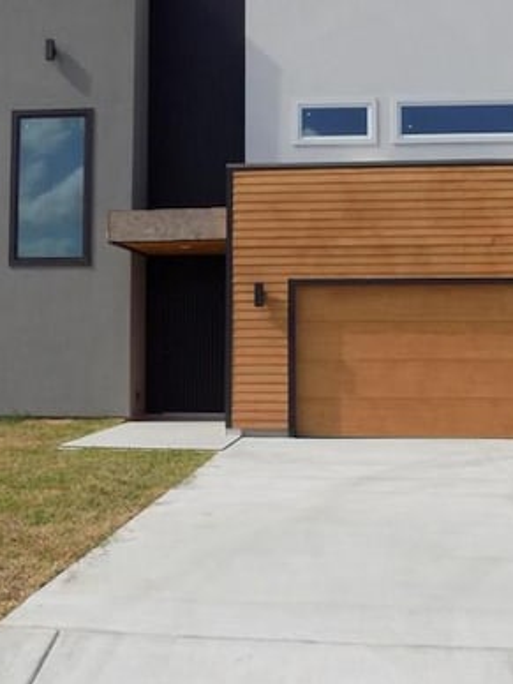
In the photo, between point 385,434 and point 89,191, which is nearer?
point 385,434

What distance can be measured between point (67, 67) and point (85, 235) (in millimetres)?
2890

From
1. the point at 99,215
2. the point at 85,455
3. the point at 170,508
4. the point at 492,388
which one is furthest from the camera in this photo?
the point at 99,215

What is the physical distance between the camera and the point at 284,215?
11.9 metres

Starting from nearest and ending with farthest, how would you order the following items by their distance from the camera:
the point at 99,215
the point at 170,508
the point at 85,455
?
the point at 170,508, the point at 85,455, the point at 99,215

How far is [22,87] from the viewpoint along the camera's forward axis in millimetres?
13998

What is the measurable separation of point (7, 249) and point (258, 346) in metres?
4.94

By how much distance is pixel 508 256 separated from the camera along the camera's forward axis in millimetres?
11568

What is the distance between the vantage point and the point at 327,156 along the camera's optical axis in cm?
1414

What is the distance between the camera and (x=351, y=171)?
1181 cm

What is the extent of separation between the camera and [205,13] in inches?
581

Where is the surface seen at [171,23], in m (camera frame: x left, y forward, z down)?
(1.52, 14.82, -5.76)

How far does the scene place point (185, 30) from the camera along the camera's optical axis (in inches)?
583

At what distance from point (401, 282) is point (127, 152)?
519 centimetres

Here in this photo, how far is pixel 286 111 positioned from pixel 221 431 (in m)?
5.72

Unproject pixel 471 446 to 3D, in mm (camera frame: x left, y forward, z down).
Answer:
(-2775, 10782, 1341)

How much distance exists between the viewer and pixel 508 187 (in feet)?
38.0

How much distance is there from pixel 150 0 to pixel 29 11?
2196 mm

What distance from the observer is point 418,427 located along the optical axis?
38.3 feet

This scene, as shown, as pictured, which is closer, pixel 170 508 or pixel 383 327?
pixel 170 508

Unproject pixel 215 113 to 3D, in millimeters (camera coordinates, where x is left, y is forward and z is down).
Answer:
(723, 14782, -4108)

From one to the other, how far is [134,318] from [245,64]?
4.87 meters

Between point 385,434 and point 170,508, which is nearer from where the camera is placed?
point 170,508
